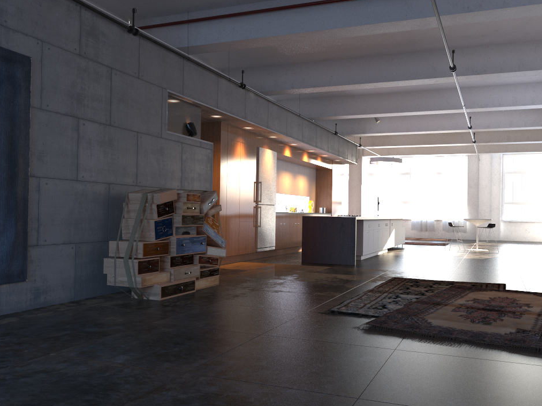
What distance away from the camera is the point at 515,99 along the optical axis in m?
11.0

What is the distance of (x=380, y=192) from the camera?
77.3ft

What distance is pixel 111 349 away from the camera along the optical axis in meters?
3.73

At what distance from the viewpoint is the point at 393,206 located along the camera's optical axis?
23250 mm

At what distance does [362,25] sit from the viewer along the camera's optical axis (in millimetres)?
6610

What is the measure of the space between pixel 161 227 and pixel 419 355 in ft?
11.5

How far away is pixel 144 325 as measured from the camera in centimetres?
453

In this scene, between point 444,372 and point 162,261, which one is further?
point 162,261

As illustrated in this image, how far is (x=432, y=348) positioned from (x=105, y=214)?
13.5 ft

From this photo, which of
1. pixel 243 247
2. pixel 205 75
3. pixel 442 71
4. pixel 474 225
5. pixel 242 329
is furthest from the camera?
pixel 474 225

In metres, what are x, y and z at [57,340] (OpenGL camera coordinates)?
(-1.63, -1.06, -3.98)

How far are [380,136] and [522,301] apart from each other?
1282 cm

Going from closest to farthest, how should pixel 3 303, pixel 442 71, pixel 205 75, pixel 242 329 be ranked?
pixel 242 329 < pixel 3 303 < pixel 205 75 < pixel 442 71

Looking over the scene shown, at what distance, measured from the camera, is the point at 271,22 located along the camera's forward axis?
714cm

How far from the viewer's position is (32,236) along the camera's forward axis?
525 cm

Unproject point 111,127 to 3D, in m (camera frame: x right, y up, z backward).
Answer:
(-1.92, 0.91, -6.28)

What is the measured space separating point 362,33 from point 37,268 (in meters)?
4.93

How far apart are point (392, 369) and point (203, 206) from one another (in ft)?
13.0

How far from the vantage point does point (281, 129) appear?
36.2 ft

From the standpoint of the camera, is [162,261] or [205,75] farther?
[205,75]

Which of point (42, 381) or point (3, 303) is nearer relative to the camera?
point (42, 381)

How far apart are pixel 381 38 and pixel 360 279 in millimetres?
4031

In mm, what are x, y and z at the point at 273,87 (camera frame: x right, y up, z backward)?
(59, 2324, -10271)
